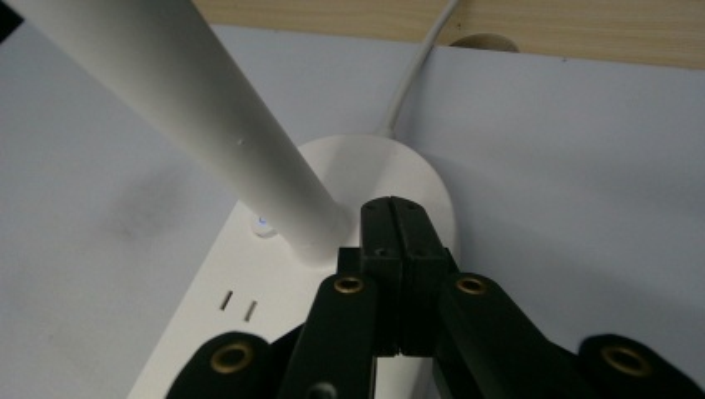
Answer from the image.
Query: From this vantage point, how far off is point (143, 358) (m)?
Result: Roughly 0.175 meters
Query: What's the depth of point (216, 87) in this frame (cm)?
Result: Roughly 6.9 centimeters
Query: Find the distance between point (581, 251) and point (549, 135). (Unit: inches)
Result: Roughly 2.2 inches
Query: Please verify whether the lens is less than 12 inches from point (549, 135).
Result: Yep
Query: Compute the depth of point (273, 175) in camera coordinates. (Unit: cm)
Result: Roughly 9.1 centimeters
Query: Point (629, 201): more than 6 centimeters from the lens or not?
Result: Yep
